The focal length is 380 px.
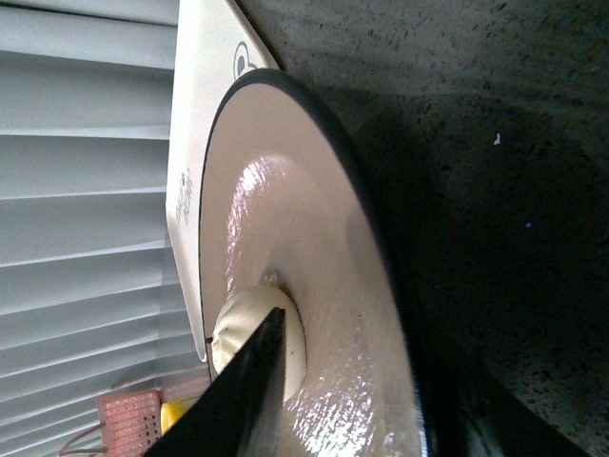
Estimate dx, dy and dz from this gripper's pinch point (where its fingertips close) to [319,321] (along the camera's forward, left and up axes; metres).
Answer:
(0.058, 0.002, -0.014)

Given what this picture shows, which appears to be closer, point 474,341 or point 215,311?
point 474,341

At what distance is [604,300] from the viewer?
8.9 centimetres

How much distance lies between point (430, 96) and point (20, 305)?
842mm

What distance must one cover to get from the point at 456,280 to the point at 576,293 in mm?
37

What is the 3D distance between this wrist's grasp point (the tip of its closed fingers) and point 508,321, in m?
0.053

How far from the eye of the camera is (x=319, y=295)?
15.7 cm

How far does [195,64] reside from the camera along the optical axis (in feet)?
1.227

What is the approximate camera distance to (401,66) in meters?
0.139

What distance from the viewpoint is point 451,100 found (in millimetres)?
121

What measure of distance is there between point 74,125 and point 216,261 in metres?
0.367

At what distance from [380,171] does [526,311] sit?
0.075 m

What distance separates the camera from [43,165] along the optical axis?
1.751 ft

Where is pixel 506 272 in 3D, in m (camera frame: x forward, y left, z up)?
(0.110, -0.059, -0.012)

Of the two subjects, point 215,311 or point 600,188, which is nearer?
point 600,188

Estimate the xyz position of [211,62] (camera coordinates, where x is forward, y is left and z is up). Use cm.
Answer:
(33.7, 8.3, 15.3)

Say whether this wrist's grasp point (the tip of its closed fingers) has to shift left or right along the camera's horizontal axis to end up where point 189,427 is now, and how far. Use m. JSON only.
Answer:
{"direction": "left", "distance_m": 0.026}

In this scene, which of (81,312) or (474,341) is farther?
(81,312)

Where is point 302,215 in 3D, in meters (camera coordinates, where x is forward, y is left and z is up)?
(0.164, 0.001, 0.008)

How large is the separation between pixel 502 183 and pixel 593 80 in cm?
3.2

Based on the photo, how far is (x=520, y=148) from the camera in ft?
0.339

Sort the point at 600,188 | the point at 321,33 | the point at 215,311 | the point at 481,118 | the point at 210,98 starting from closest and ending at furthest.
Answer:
the point at 600,188 < the point at 481,118 < the point at 321,33 < the point at 215,311 < the point at 210,98

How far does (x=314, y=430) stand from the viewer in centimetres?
17.1

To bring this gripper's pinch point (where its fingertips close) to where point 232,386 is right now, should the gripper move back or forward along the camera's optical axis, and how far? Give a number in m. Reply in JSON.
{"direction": "back", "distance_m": 0.032}

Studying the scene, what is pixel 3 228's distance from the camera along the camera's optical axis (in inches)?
23.62

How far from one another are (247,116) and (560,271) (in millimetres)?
127

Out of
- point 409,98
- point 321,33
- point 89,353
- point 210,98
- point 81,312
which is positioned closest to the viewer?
point 409,98
